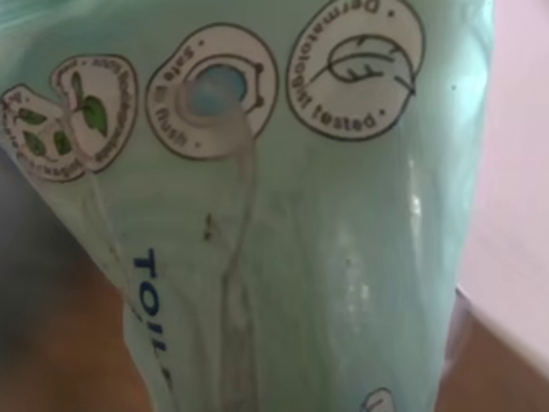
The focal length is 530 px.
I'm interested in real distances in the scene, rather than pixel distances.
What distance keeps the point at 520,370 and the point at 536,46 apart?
538 millimetres

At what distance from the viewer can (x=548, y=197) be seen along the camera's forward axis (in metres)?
0.607

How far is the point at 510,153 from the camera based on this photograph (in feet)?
1.902

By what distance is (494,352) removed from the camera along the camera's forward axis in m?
0.794

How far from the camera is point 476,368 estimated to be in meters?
0.758

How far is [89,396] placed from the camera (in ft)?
1.547

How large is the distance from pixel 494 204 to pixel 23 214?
0.517 m

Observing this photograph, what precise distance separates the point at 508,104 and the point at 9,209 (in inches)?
19.27

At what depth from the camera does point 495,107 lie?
545 mm

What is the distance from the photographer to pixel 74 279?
50.6cm

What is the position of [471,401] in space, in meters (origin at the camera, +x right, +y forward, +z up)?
(0.278, 0.726, -0.276)

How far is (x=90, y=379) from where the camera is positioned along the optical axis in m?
0.478

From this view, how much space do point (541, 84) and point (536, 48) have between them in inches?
1.54

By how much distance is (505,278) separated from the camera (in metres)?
0.734

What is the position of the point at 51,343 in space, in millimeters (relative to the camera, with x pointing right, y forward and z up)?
(-199, 473, -123)

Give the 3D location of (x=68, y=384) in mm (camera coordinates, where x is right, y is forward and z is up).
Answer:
(-182, 466, -158)
